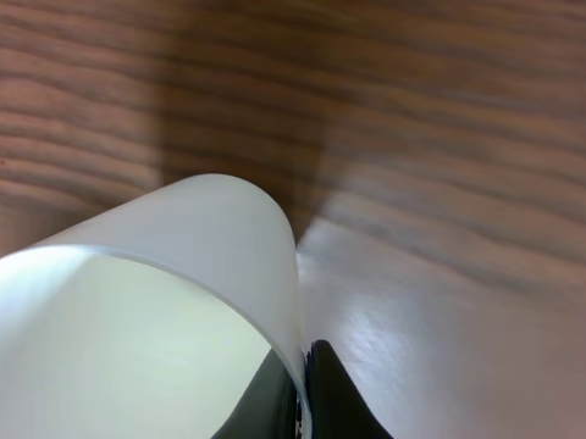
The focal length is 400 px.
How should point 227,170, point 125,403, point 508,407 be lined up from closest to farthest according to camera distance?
point 125,403
point 227,170
point 508,407

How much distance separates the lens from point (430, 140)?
0.461 ft

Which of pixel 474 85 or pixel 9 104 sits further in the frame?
pixel 9 104

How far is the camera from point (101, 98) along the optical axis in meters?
0.149

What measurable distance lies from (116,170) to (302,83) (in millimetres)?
82

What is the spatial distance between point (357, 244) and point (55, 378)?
0.358ft

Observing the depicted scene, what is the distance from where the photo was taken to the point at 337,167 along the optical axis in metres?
0.148

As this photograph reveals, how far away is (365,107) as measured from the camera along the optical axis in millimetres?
139

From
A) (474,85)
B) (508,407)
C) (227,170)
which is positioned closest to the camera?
(474,85)

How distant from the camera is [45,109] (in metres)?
0.153

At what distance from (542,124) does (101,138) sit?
0.161 meters

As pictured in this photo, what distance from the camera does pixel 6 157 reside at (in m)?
0.163

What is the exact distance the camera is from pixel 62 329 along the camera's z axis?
10.4 cm

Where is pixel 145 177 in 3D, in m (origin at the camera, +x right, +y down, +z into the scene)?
(-0.059, -0.017, 0.159)

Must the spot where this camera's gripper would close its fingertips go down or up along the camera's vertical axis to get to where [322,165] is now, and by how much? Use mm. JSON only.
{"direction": "up", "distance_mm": 54}

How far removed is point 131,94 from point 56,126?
0.035 meters

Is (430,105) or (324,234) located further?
(324,234)

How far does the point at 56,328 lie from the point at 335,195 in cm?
10.0

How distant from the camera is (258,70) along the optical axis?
0.138 meters

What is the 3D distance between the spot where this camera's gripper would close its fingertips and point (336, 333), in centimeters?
8.7

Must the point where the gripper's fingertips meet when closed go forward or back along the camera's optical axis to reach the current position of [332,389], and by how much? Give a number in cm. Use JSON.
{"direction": "back", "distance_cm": 2.7}

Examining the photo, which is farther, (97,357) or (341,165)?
(341,165)

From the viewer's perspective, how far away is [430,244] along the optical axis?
156 mm

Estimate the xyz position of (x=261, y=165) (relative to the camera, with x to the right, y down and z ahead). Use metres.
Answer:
(-0.012, -0.021, 0.151)

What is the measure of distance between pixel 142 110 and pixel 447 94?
110 millimetres

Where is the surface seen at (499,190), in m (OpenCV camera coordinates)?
(0.076, -0.011, 0.145)

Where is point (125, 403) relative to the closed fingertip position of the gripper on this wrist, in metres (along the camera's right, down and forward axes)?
(-0.046, 0.017, 0.013)
